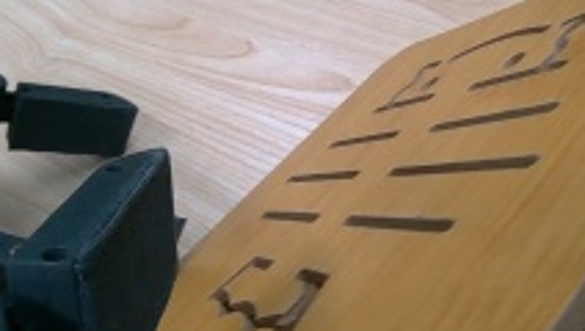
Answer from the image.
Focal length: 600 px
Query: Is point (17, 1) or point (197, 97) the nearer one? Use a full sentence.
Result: Looking at point (17, 1) and point (197, 97), the camera sits closer to point (197, 97).
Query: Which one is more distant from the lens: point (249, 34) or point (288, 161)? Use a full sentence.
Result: Of point (249, 34) and point (288, 161), the one farther from the camera is point (249, 34).
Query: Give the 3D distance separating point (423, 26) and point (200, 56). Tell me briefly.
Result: The distance of point (423, 26) from point (200, 56) is about 9.3cm.
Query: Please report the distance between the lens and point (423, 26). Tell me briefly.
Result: The camera is separated from point (423, 26) by 23.5cm.
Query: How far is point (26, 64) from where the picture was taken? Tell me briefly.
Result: Point (26, 64) is at a depth of 28.2cm.
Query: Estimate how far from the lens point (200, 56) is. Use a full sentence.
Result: The distance from the camera to point (200, 56) comes out to 25.6cm.
